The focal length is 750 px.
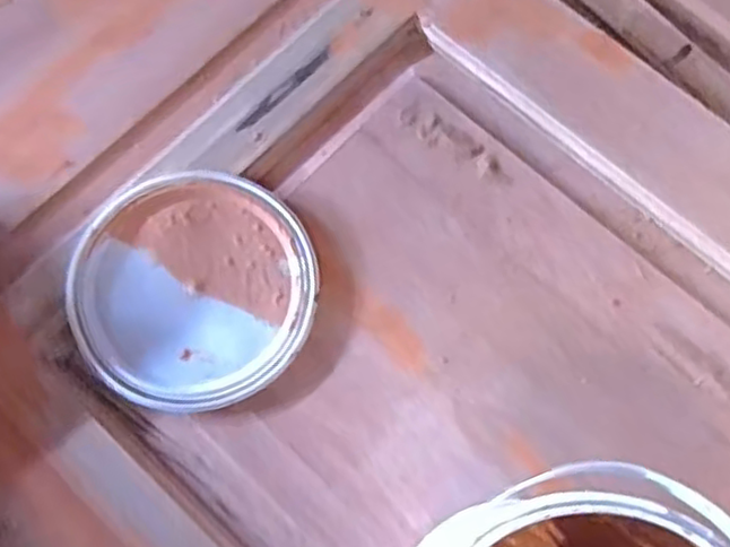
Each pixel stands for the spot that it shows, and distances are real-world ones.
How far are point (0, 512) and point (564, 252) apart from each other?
0.433m

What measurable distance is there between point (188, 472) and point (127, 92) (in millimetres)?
311

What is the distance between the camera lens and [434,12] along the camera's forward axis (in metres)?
0.636

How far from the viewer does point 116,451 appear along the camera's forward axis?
0.522 meters

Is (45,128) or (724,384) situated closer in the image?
(724,384)

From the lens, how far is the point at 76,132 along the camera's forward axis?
0.601 metres

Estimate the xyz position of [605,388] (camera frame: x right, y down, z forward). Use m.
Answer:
(0.172, 0.082, 0.537)

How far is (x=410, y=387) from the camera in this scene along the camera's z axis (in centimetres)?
53.5

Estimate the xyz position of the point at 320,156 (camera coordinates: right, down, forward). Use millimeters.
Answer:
(-36, -93, 598)

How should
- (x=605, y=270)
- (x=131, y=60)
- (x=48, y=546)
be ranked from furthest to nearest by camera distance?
(x=131, y=60), (x=605, y=270), (x=48, y=546)

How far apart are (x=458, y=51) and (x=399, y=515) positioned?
0.373m

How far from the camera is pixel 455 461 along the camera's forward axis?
1.720 feet

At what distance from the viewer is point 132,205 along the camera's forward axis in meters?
0.573

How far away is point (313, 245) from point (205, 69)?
18.7 centimetres

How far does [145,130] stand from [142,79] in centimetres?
4.7

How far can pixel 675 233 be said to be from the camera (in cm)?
58.1

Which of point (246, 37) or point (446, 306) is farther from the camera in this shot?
point (246, 37)

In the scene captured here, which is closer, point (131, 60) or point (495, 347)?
point (495, 347)

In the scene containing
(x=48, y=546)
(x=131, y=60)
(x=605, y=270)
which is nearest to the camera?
(x=48, y=546)

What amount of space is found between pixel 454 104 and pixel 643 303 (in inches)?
8.51

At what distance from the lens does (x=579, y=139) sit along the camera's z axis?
1.990ft

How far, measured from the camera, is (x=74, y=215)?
0.580 meters

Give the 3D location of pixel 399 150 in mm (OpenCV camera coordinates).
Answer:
(27, -97, 590)
